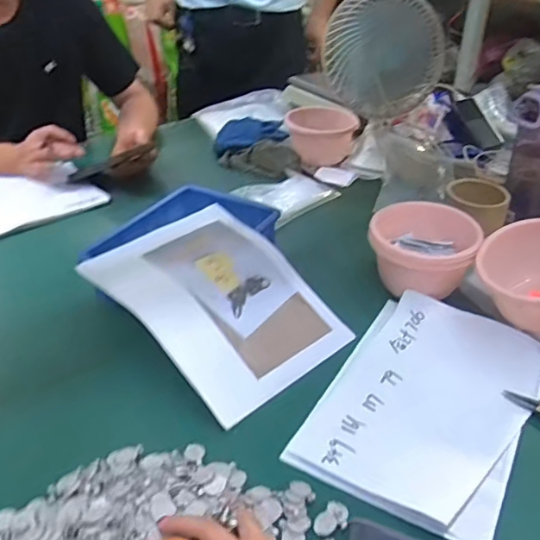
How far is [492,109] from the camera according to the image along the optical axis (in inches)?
43.13

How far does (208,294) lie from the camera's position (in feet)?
2.113

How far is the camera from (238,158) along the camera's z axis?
1.103 m

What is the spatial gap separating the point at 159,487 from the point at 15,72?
0.978m

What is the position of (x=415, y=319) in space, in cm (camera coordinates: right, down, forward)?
(19.7, 6.7, 68.6)

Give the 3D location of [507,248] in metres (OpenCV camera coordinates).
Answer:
(0.326, -0.030, 0.686)

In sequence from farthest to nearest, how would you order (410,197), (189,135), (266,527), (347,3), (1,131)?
(189,135) > (1,131) > (410,197) > (347,3) > (266,527)

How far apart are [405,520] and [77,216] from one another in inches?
28.56

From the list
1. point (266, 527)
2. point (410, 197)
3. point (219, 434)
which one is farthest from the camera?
point (410, 197)

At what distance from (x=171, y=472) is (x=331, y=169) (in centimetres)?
75.0

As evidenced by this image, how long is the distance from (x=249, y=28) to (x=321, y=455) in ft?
3.847

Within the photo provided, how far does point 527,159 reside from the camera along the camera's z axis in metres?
0.827

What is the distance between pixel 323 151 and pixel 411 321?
1.725 ft

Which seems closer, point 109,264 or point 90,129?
point 109,264

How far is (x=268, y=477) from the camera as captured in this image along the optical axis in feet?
1.655

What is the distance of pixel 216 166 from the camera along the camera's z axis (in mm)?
1106

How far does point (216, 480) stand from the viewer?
49.3 cm

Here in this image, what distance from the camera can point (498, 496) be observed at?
0.476m

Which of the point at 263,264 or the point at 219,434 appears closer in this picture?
the point at 219,434

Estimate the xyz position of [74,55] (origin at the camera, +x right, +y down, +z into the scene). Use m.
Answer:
(-0.408, -0.454, 1.177)

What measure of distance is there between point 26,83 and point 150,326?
0.805 metres

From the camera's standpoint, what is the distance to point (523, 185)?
0.847 metres

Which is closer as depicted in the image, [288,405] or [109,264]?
[288,405]
